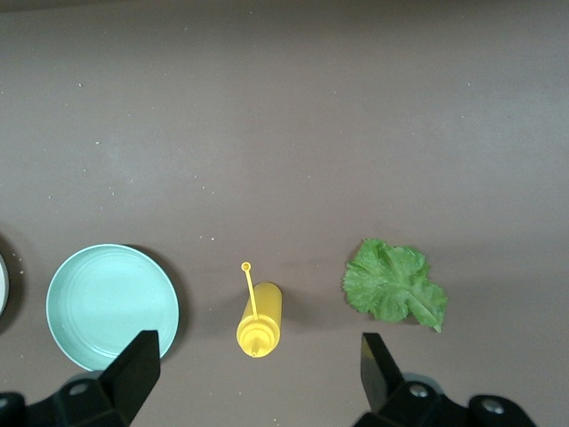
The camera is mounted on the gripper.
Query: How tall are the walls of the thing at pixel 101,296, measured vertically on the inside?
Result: 2.0 cm
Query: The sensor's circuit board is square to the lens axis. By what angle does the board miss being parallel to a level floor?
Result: 5 deg
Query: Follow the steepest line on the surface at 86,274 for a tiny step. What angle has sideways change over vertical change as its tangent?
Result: 79 deg
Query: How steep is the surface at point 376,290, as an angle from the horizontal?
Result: 8 deg
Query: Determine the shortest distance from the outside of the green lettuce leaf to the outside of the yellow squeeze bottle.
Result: 9.1 cm
